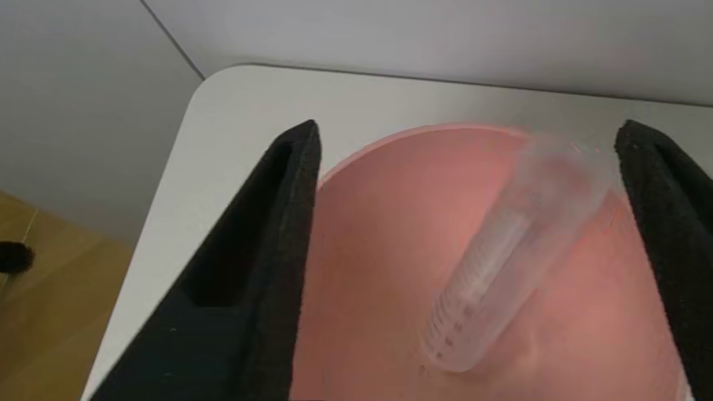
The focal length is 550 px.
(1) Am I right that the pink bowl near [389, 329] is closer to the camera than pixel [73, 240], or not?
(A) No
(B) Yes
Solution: (B) Yes
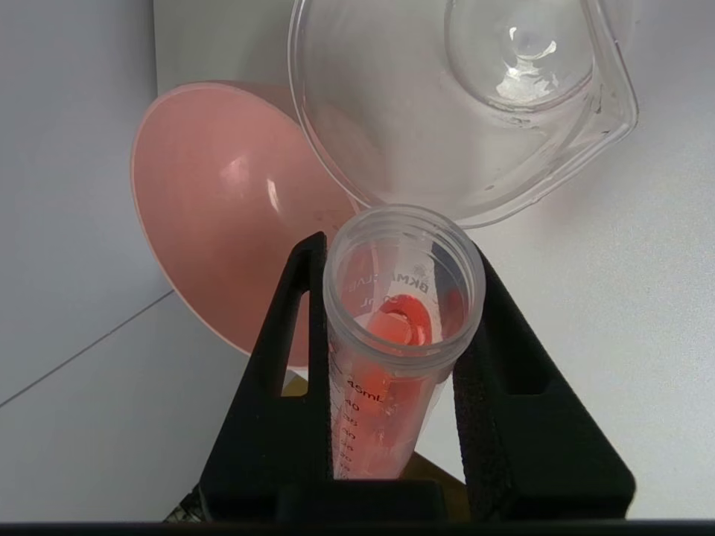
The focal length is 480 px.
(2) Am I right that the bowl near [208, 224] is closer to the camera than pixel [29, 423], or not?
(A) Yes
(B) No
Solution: (A) Yes
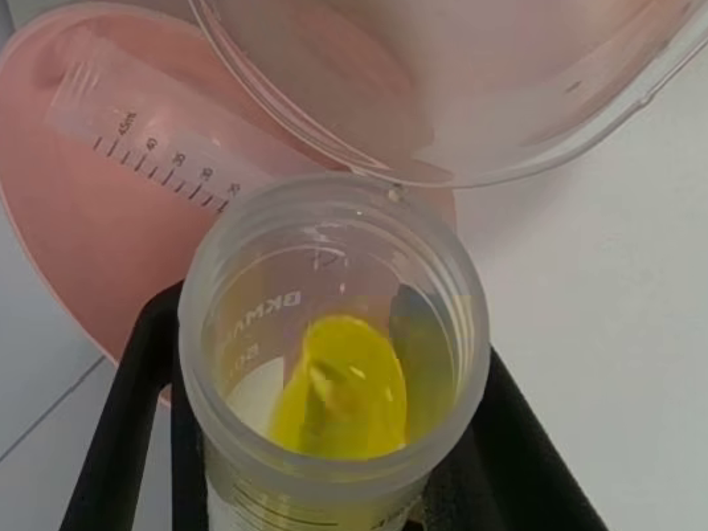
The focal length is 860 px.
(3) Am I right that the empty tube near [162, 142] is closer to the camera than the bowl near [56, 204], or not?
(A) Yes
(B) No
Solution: (A) Yes
